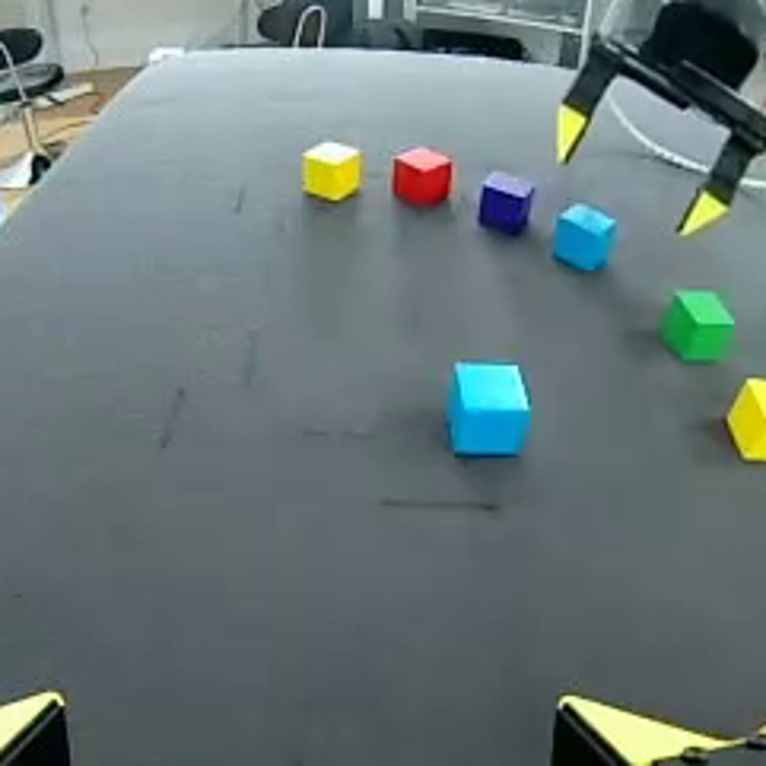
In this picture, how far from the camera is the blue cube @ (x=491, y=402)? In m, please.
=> about 0.283m
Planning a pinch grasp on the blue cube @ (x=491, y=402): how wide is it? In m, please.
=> about 0.036m
